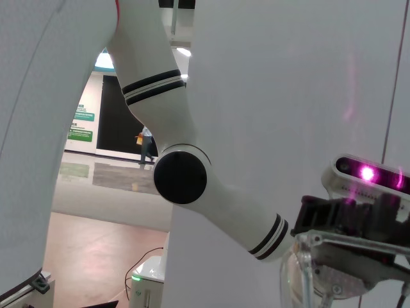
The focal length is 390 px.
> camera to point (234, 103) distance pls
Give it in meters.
~0.736 meters
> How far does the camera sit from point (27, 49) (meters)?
~0.248 meters
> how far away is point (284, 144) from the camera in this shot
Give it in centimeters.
~71.9 centimeters
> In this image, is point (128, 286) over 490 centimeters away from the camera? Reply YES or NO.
NO
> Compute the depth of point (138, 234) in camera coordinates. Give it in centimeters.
~290.3 centimeters
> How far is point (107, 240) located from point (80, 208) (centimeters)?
~69.6 centimeters
